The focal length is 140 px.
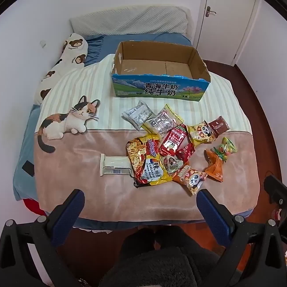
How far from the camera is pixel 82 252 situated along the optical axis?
841 mm

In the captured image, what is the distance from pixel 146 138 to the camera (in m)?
0.44

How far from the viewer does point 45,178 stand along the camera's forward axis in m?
0.38

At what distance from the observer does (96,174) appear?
408mm

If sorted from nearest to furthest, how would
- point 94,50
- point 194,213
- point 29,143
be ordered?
point 194,213, point 29,143, point 94,50

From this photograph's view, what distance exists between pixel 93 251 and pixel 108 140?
3.595 ft

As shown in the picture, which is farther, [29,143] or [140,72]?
[29,143]

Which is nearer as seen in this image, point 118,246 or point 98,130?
point 98,130

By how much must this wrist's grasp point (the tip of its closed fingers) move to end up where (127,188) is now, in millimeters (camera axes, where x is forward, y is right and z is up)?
(272, -46, -96)

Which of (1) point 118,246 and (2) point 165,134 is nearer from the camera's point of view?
(2) point 165,134

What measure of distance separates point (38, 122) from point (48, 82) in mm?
697

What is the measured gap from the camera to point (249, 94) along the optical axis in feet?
4.99

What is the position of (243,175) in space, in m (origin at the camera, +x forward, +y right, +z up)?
(0.408, 0.385, -0.115)

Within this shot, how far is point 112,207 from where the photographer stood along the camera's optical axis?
37.4 centimetres

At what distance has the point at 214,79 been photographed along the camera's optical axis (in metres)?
0.57

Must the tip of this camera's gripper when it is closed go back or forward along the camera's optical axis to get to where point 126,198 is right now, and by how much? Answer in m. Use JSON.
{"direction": "forward", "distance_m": 0.259}

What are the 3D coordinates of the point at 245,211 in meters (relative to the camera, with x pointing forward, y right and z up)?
(0.353, 0.383, -0.244)

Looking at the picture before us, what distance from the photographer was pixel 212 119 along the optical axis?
47.6cm

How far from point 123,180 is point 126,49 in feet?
1.75

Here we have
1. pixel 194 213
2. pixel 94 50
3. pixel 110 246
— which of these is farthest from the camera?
pixel 94 50

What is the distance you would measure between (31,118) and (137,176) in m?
0.94

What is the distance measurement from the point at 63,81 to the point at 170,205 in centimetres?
66.6

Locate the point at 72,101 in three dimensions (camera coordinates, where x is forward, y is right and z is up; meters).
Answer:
(0.459, -0.276, 0.165)

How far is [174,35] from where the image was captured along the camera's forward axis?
1250 mm

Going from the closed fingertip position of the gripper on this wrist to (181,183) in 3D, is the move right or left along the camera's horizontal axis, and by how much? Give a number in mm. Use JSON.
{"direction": "right", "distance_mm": 124}

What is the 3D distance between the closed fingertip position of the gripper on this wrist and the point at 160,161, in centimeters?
29.7

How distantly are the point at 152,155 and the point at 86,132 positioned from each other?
0.24m
